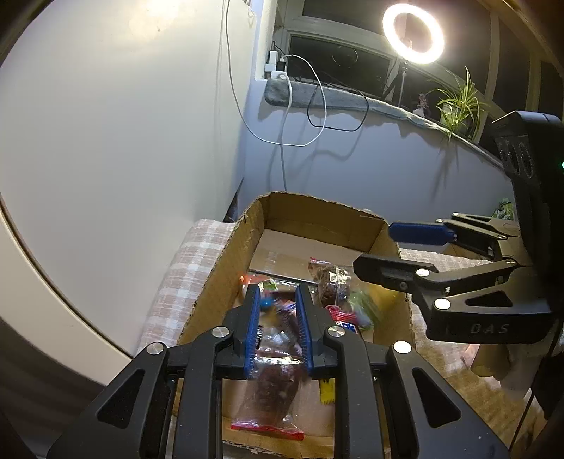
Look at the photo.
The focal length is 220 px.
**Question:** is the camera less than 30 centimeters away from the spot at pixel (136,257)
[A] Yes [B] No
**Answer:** [A]

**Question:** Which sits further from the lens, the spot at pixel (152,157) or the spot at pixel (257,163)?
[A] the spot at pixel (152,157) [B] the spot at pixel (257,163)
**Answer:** [B]

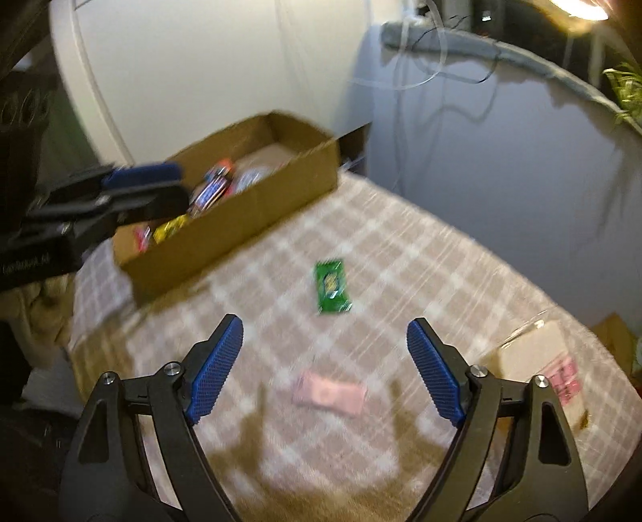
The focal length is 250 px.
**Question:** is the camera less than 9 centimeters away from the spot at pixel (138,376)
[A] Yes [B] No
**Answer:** [B]

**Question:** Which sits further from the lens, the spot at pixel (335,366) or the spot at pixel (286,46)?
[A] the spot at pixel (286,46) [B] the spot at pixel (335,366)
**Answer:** [A]

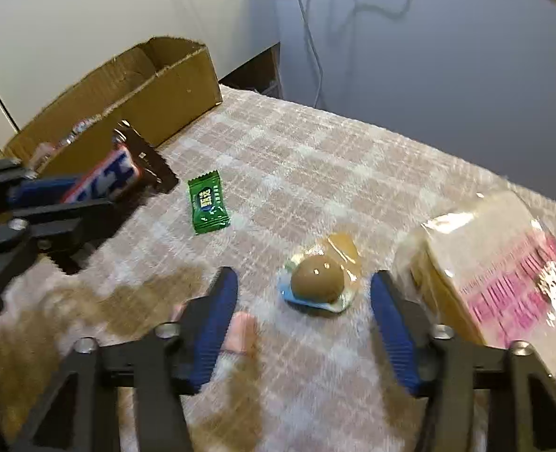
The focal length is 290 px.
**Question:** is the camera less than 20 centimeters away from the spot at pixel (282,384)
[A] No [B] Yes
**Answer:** [B]

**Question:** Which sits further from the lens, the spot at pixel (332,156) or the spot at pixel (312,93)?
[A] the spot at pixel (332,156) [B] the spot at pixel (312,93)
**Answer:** [B]

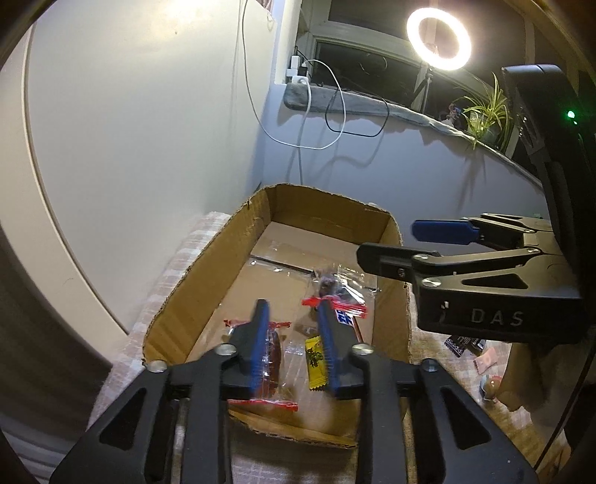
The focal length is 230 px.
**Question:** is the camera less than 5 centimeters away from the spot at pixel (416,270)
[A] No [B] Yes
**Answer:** [A]

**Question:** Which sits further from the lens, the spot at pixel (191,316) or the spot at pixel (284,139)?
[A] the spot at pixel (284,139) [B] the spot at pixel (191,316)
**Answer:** [A]

